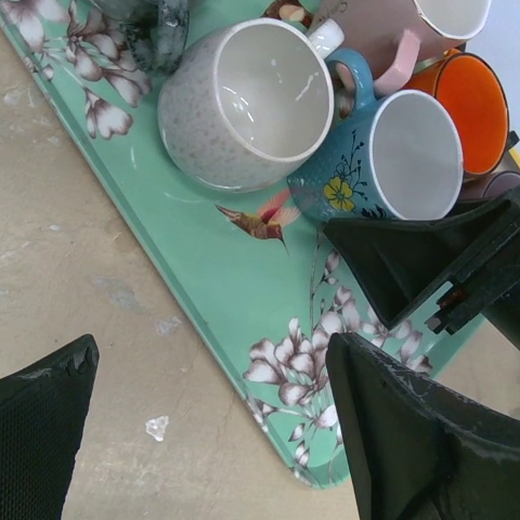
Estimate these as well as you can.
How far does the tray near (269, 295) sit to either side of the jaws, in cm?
right 2.5 cm
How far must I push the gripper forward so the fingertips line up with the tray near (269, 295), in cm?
13.8 cm
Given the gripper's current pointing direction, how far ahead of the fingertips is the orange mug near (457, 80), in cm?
25.6 cm
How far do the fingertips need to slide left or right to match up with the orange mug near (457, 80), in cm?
right 16.8 cm
